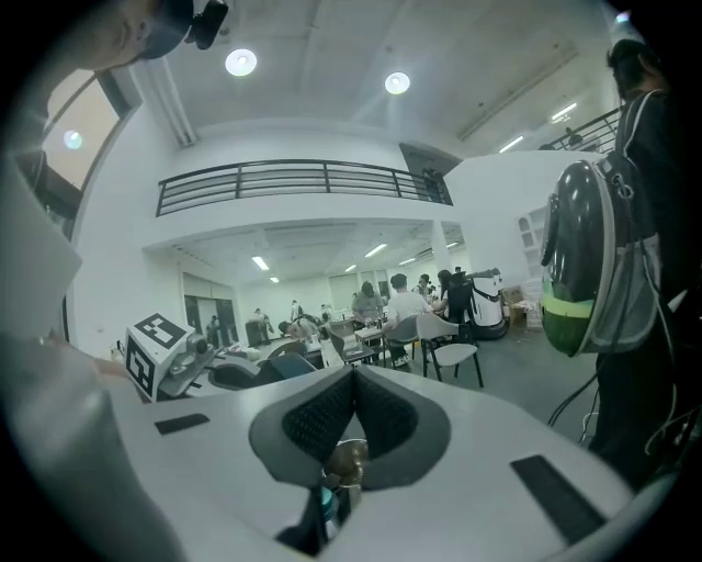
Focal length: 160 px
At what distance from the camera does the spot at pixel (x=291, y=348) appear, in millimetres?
Its depth is about 1932 mm.
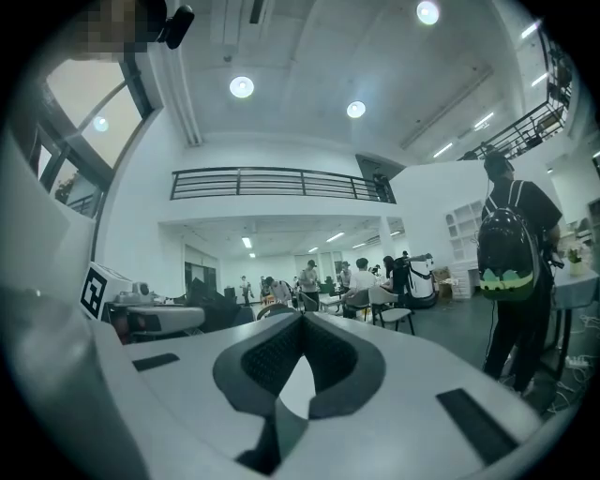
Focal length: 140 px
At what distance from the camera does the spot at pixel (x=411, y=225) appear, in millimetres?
Its depth is about 3699 mm.
